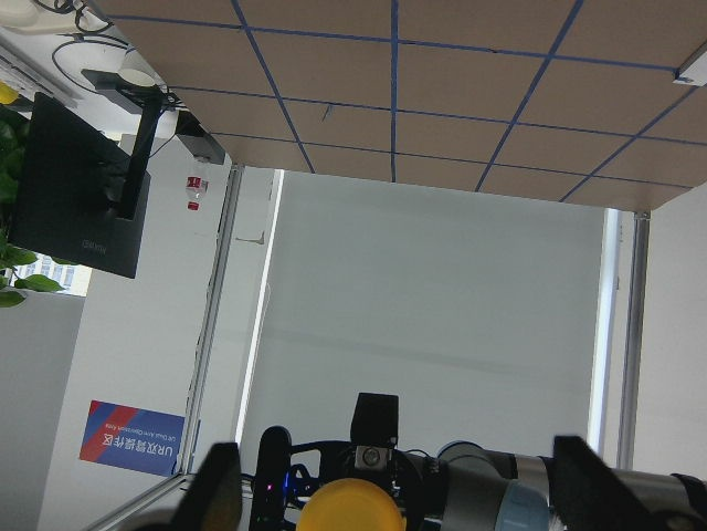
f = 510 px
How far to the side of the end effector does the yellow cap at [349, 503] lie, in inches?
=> left 0.6 inches
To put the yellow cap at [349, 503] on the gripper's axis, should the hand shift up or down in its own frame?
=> down
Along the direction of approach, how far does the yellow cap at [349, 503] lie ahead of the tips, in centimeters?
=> about 5.3 centimeters
